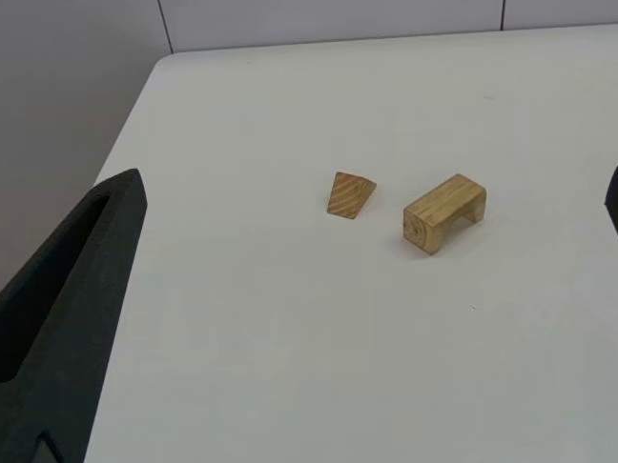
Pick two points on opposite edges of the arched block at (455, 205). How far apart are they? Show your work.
Real size ~ 6.8 cm
Edges: (407, 239), (482, 187)
Size in the image = sqrt((482 - 407)**2 + (239 - 187)**2) = 91 px
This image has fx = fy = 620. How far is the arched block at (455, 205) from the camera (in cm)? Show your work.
Depth = focal length * real size / size in the image = 620 * 6.8 / 91 = 46.3 cm
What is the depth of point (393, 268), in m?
0.448
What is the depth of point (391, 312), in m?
0.417
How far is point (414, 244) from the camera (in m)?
0.463
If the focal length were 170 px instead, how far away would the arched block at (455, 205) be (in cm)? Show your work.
Depth = focal length * real size / size in the image = 170 * 6.8 / 91 = 12.7 cm
